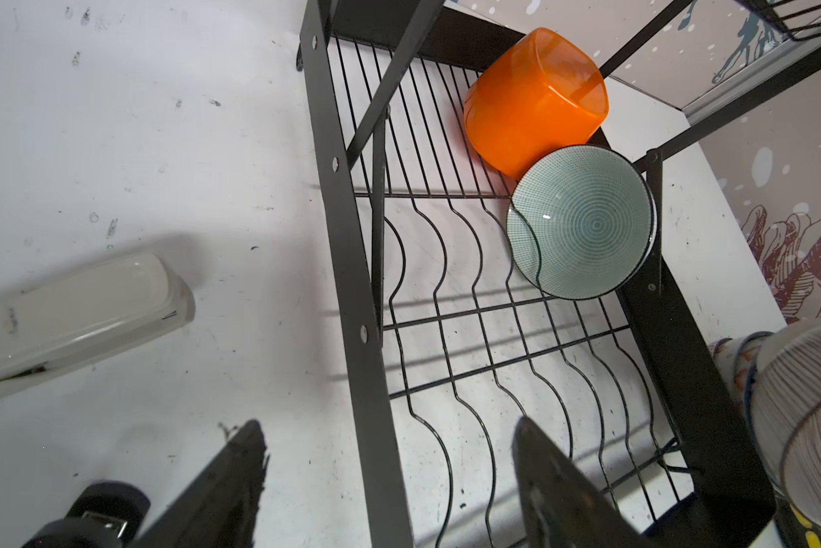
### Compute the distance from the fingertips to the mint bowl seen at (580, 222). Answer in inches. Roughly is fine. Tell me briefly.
approx 10 inches

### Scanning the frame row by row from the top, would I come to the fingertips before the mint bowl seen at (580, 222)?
no

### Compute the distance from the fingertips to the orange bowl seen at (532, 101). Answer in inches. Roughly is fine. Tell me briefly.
approx 10 inches

